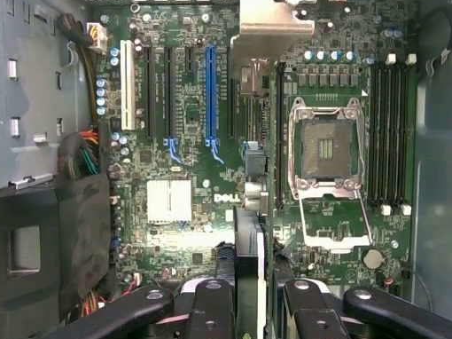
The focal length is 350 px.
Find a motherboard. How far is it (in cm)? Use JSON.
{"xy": [185, 124], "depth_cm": 35.1}
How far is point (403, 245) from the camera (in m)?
0.360
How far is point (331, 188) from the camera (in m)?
0.347
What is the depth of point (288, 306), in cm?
9.5
